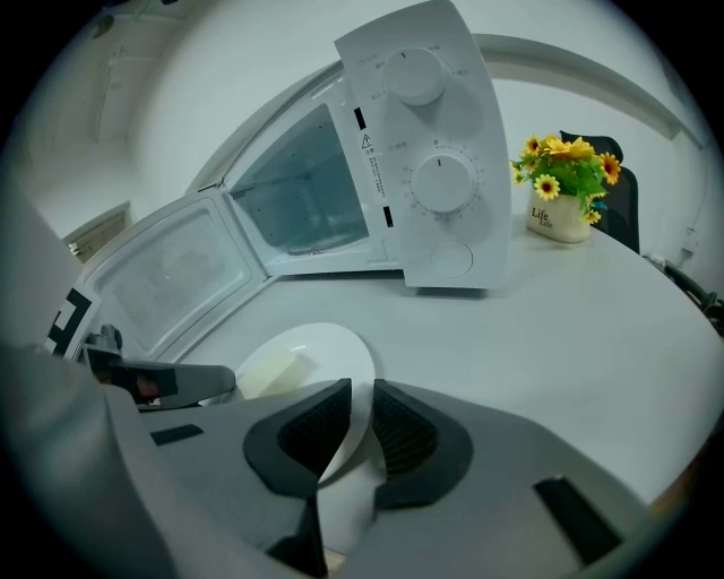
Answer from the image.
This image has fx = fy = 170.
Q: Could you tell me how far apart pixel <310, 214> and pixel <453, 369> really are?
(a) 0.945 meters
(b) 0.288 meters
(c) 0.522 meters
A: c
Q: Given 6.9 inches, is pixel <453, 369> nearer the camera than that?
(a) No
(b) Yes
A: b
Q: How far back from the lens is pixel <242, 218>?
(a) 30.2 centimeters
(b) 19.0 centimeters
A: a
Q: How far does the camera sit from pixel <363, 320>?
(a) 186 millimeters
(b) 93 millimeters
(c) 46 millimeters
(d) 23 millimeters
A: a
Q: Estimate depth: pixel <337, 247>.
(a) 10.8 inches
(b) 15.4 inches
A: a
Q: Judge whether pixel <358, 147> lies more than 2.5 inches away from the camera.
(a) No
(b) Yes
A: b
